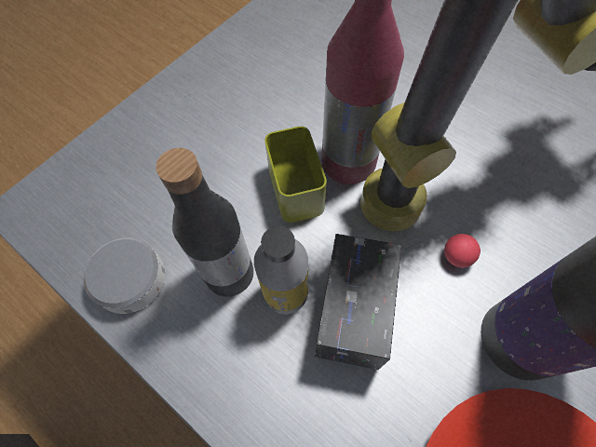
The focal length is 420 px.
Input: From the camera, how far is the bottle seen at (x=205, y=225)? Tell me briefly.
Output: 35.7 cm or so.
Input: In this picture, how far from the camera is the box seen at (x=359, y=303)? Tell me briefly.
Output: 41.8 cm.
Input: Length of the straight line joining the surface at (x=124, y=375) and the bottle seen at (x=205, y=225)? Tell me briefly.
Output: They're about 87.4 cm apart.
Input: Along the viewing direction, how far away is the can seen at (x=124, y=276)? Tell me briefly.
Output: Roughly 47.7 cm.
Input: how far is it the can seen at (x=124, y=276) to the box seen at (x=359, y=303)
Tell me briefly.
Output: About 26.5 cm, straight-line.
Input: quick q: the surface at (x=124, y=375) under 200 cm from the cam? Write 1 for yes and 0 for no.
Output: 1
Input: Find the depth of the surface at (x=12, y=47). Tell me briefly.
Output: Its depth is about 159.1 cm.
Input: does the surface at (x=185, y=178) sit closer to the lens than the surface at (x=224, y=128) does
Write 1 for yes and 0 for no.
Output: 1
